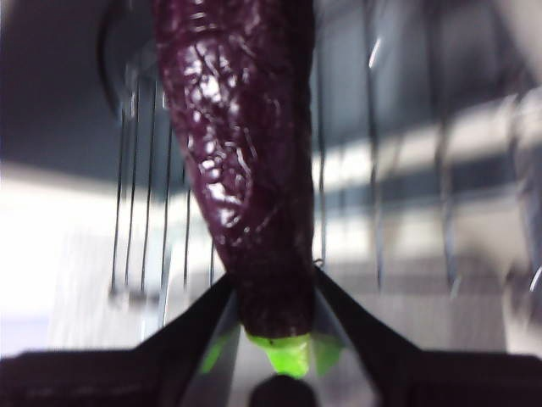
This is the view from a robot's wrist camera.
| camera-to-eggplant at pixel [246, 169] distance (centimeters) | 8.9 |
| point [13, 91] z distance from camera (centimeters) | 24.8 |
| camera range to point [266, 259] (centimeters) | 10.0 |
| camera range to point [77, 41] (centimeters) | 26.4 |
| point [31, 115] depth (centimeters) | 25.8 |
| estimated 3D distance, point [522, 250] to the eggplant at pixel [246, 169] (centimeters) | 13.7 |
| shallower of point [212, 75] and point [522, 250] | point [212, 75] |
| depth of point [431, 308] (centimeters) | 18.6 |
